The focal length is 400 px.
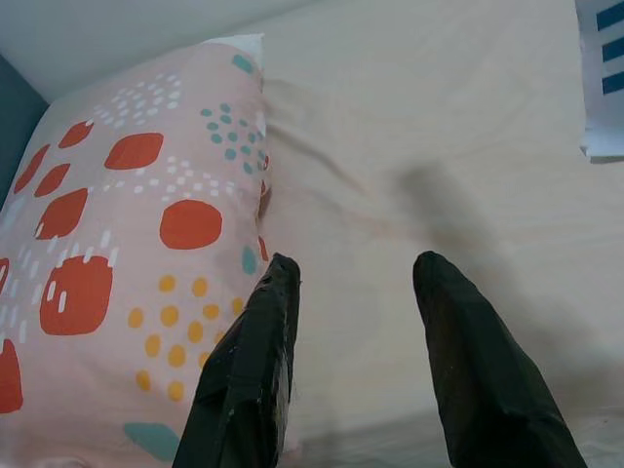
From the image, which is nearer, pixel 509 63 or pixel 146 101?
pixel 146 101

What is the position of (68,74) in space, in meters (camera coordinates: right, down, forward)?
(-0.552, -0.358, 0.884)

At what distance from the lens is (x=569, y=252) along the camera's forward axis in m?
0.397

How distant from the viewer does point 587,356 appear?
0.348 m

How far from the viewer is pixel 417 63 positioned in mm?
633

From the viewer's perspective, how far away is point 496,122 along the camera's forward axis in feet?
1.704

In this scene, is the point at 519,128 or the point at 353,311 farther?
the point at 519,128

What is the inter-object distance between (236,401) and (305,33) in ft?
2.751

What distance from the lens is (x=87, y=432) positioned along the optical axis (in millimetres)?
315

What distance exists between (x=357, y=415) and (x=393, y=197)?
0.252 m

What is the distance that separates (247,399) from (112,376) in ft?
0.941

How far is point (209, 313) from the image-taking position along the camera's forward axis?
322 mm

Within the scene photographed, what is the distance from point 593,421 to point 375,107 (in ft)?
1.492

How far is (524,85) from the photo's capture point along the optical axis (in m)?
0.548

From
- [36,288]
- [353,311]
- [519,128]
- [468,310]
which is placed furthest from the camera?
[519,128]

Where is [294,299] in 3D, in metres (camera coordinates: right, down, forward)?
(-0.005, 0.016, 0.096)

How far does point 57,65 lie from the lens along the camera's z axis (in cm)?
86.8

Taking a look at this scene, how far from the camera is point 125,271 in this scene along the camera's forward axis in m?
0.328

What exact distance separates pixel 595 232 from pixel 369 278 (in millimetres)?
234

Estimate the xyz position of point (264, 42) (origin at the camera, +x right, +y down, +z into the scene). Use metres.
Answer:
(-0.103, -0.388, 0.801)

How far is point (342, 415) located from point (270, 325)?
1.098 ft

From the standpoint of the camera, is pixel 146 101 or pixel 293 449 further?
pixel 146 101

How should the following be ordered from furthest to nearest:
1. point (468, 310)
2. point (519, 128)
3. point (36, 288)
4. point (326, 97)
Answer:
point (326, 97) > point (519, 128) > point (36, 288) > point (468, 310)
